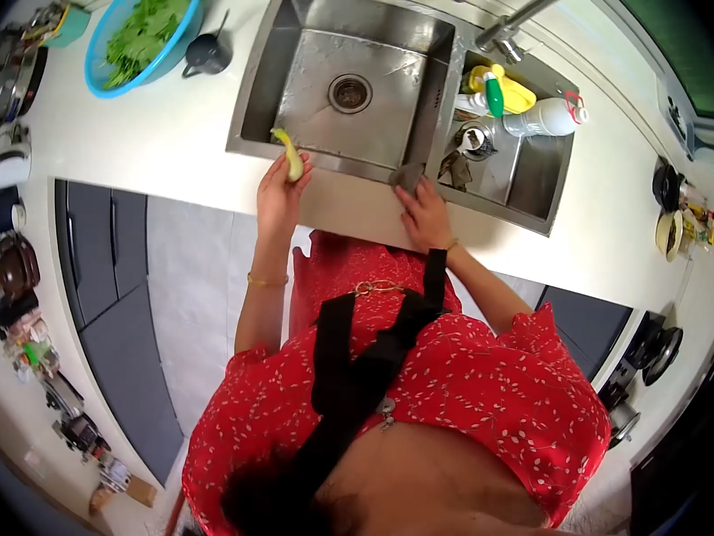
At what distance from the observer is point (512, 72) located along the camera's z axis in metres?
0.403

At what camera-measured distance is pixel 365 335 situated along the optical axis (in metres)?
0.256

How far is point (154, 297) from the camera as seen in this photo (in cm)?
136.2

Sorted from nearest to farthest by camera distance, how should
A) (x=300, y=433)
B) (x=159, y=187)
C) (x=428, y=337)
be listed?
(x=300, y=433)
(x=428, y=337)
(x=159, y=187)

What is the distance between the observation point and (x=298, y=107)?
0.607 meters

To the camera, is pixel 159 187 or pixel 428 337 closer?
pixel 428 337

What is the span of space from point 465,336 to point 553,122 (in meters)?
0.569

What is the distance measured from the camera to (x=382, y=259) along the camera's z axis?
0.502 meters

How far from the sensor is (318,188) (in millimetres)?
500

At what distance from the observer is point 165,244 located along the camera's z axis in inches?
47.29

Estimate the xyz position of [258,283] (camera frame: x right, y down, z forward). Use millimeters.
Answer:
(-136, 22, 361)

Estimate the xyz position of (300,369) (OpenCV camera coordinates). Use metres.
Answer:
(-0.047, 0.087, 0.221)

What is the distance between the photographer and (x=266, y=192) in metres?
0.338

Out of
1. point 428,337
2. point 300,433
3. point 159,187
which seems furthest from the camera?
point 159,187

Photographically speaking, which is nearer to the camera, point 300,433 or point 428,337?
point 300,433

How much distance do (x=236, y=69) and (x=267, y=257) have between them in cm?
39.7

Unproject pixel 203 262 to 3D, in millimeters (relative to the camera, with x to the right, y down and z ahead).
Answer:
(-833, -18, 1328)

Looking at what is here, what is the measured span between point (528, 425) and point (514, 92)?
23.03 inches

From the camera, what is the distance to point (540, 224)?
0.538 metres

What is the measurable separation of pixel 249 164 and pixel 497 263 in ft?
1.886

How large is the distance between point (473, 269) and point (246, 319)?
0.362 m

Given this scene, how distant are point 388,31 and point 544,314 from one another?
73.0 cm
